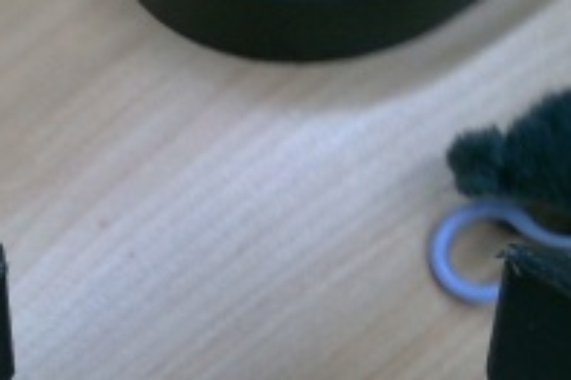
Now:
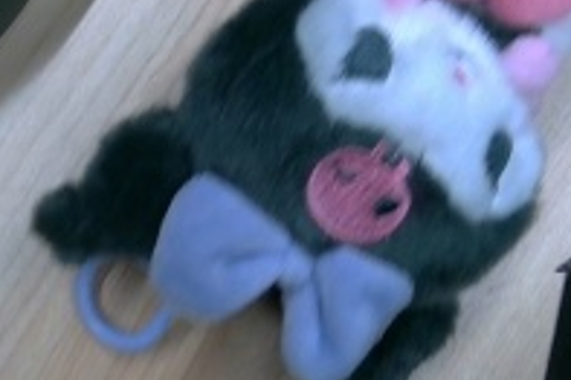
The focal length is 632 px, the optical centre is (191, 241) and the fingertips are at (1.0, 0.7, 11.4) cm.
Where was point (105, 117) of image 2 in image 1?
[499, 113]
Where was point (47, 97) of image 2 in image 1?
[450, 89]
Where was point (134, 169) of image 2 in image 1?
out of view
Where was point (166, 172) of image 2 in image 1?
out of view
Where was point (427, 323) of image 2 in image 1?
out of view
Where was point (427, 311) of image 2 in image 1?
out of view
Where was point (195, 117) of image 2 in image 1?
out of view
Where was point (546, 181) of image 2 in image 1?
out of view
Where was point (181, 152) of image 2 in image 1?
out of view
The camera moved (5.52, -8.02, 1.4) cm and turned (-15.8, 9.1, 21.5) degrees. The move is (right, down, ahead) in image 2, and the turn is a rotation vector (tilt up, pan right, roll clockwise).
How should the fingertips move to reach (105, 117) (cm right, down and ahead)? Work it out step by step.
In image 1: (499, 113)
Lens distortion: small
With the camera's turn undone = (499, 113) rotated by (15.8, -9.1, -21.5) degrees = (309, -164)
Disparity in y = -164 − 117 = -281 px
Pixels from centre = -164 − 241 = -405 px
Depth = (focal length × move down − pixels from centre × move ahead) / disparity = (632 × (-8.02) − (-405) × 1.4) / (-281) = (-5068.64 − (-567)) / (-281) = -4501.64 / (-281) = 16.0 cm
Right of the camera = (x − centre x) × depth / focal length = (105 − 191) × 16.0 / 632 = -2.2 cm
Down from the camera = (y − centre y) × depth / focal length = (117 − 241) × 16.0 / 632 = -3.1 cm
Offset = (right, down, depth) − fingertips = (-2.2, -3.1, 16.0) − (1.0, 0.7, 11.4) = (-3.2, -3.8, 4.6) cm
Between the fingers? no
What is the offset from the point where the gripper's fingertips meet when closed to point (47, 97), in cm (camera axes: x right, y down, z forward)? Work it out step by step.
In image 1: (450, 89)
Lens distortion: small
With the camera's turn undone = (450, 89) rotated by (15.8, -9.1, -21.5) degrees = (254, -175)
Disparity in y = -175 − 97 = -272 px
Pixels from centre = -175 − 241 = -416 px
Depth = (focal length × move down − pixels from centre × move ahead) / disparity = (632 × (-8.02) − (-416) × 1.4) / (-272) = (-5068.64 − (-582.4)) / (-272) = -4486.24 / (-272) = 16.5 cm
Right of the camera = (x − centre x) × depth / focal length = (47 − 191) × 16.5 / 632 = -3.8 cm
Down from the camera = (y − centre y) × depth / focal length = (97 − 241) × 16.5 / 632 = -3.8 cm
Offset = (right, down, depth) − fingertips = (-3.8, -3.8, 16.5) − (1.0, 0.7, 11.4) = (-4.8, -4.5, 5.1) cm
Between the fingers? no
